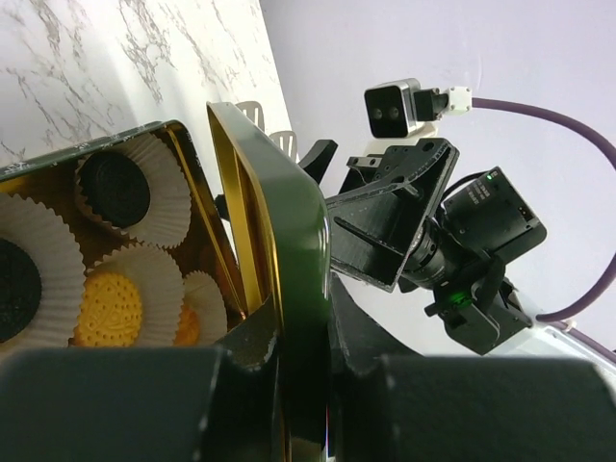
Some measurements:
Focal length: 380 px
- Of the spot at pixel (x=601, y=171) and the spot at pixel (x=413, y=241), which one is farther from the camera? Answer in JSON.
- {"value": "spot at pixel (x=601, y=171)"}
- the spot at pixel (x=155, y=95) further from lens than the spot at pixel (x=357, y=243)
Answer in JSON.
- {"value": true}
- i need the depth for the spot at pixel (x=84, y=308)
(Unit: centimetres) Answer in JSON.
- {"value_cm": 19}
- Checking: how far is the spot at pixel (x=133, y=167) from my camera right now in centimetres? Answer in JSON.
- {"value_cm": 24}
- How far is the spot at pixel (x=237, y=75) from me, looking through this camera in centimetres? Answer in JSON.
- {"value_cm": 47}
